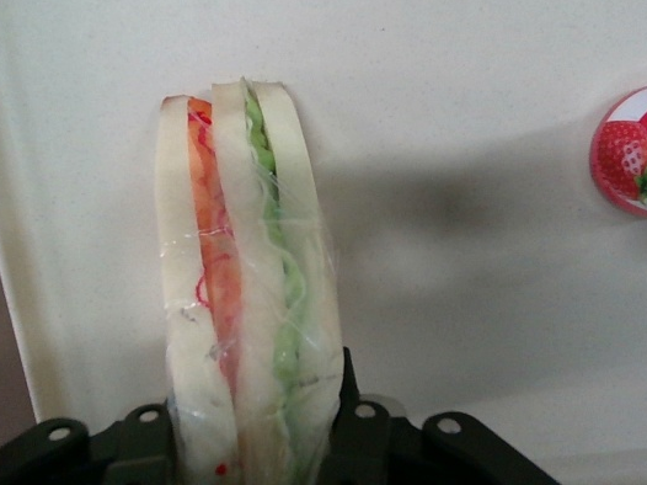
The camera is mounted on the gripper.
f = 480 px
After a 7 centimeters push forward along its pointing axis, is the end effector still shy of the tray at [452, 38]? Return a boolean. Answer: false
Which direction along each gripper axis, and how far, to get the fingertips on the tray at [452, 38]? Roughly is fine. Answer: You'd move 7 centimeters right, 11 centimeters up and 3 centimeters forward.
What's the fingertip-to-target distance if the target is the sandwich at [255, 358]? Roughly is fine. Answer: 5 centimeters, roughly.
